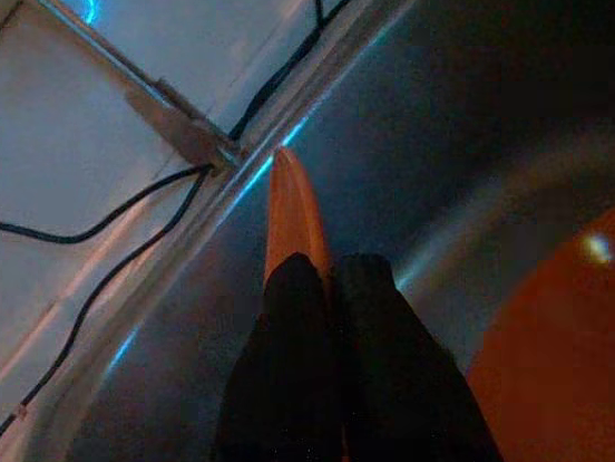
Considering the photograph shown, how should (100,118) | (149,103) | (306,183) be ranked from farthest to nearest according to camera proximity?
(100,118), (149,103), (306,183)

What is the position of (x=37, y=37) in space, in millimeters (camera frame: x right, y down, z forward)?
(-206, -147, 335)

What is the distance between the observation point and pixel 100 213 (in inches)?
15.42

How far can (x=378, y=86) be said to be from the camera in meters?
0.341

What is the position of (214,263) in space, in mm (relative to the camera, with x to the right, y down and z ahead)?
(-73, 26, 344)

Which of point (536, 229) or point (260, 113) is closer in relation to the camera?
point (536, 229)

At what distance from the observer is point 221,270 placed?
0.346m

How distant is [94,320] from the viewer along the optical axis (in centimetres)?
40.3

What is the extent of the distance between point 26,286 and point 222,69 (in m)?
0.266

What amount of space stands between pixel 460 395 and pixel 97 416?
1.058ft

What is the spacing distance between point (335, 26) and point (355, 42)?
6.0 cm

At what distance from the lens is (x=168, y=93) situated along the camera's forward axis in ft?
1.155

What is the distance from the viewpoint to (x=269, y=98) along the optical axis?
41.1 cm

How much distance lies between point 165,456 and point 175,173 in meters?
0.228

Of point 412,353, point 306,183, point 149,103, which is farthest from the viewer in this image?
point 149,103

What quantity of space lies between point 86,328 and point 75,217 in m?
0.104

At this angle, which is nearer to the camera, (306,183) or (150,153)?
(306,183)

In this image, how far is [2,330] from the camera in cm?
39.8

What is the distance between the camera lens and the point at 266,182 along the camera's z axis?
343 mm

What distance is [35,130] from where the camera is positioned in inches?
13.87

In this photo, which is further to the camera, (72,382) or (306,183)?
(72,382)

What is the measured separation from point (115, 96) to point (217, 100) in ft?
0.298

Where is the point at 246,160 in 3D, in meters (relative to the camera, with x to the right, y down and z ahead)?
(-0.049, -0.055, 0.355)
